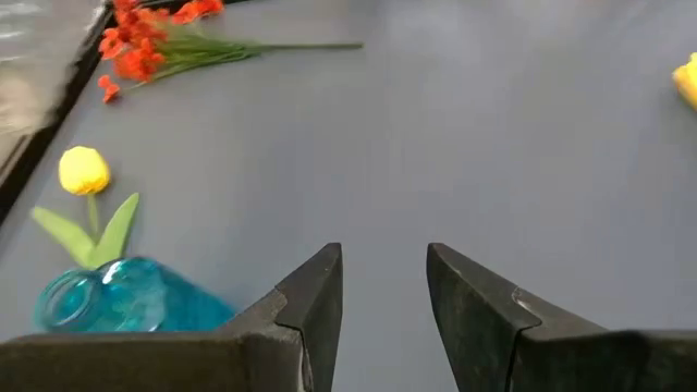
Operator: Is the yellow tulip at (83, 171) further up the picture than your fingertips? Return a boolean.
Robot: True
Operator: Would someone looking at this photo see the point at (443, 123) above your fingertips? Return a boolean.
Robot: True
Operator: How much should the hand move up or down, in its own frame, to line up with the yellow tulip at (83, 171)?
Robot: Down by 1.2 in
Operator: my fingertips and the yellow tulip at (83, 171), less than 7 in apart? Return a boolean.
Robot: False
